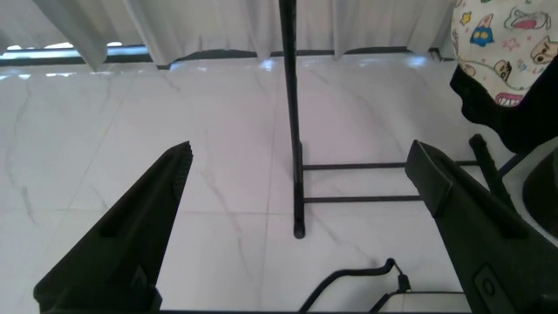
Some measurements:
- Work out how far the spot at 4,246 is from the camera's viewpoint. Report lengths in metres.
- 1.04 m
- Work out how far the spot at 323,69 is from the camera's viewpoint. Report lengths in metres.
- 1.47 m
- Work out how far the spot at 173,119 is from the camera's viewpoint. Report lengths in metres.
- 1.35 m
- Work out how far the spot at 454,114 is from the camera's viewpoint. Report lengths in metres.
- 1.27 m
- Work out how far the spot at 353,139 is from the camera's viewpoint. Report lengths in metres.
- 1.23 m
